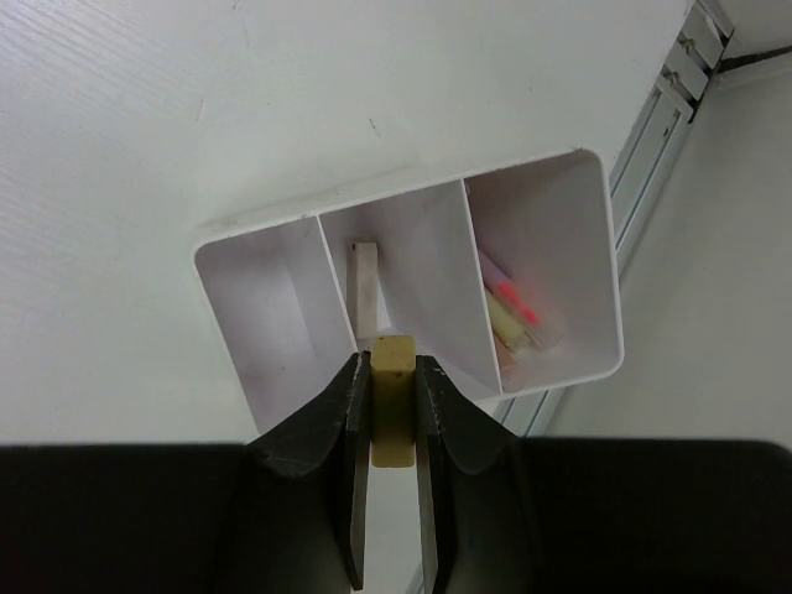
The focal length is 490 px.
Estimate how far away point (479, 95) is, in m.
0.30
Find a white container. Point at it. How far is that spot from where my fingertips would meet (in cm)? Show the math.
Where the fingertips would meet: pixel (391, 363), depth ≈ 14.9 cm
White container: pixel (537, 215), depth ≈ 21.6 cm
Forward = object depth − fingertip depth = 21.6 − 14.9 = 6.7 cm
Right of the fingertips ≈ 6.5 cm
Down from the fingertips ≈ -5.6 cm
Distance = √(forward² + right² + down²) = √(6.7² + 6.5² + (-5.6)²) = 10.9 cm
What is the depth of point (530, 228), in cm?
22.4
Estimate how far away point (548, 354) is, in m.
0.22
